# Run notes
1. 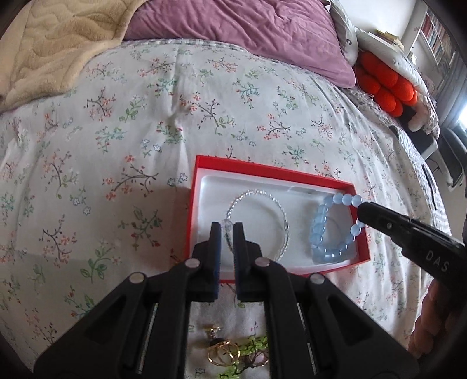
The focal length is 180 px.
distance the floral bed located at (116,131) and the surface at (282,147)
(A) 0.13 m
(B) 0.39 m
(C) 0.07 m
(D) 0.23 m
(D)
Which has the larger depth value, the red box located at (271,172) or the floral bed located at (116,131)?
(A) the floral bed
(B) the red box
(A)
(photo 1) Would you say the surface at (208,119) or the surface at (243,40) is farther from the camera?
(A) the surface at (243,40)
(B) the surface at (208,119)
(A)
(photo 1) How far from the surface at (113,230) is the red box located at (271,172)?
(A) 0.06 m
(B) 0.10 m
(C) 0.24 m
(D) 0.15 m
(D)
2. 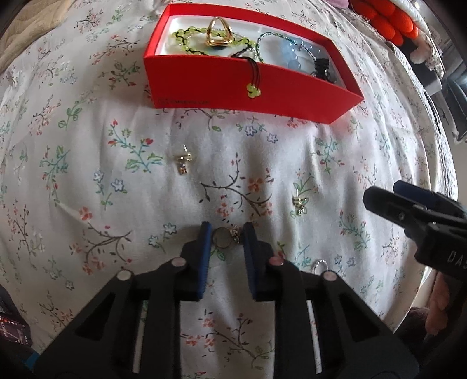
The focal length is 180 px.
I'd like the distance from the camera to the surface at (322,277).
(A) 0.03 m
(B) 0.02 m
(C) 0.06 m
(C)
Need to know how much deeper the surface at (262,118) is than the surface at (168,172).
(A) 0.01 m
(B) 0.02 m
(B)
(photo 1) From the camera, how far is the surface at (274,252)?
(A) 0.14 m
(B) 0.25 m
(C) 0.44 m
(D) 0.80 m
(A)
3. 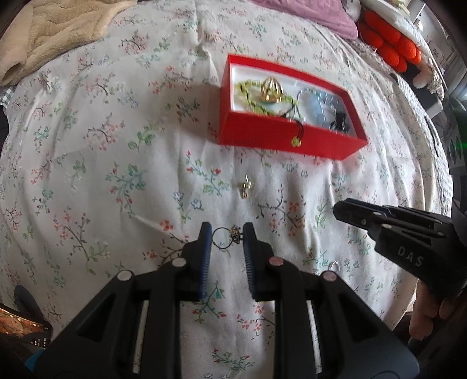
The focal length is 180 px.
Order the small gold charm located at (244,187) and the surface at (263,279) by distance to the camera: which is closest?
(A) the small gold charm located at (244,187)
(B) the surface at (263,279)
(B)
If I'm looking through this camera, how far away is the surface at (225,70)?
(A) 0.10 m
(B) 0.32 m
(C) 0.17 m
(C)
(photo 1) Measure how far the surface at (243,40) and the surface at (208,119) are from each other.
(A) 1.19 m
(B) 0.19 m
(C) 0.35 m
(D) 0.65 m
(C)
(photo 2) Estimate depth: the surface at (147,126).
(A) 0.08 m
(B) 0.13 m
(B)
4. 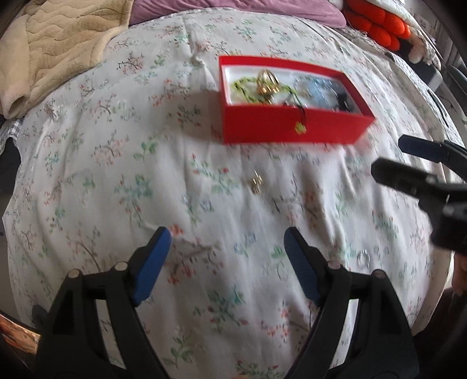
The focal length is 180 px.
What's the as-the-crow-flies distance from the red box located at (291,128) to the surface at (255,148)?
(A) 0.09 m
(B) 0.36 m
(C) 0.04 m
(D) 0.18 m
(C)
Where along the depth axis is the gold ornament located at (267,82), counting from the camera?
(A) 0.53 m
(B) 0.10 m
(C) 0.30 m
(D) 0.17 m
(D)
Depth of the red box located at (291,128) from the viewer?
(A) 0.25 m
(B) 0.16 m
(B)
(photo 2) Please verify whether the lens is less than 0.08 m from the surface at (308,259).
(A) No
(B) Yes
(A)
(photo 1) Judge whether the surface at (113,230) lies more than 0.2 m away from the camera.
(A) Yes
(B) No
(B)
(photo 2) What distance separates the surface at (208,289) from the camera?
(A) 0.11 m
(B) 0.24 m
(A)
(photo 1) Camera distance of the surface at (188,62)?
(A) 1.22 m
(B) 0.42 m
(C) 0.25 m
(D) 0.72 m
(C)
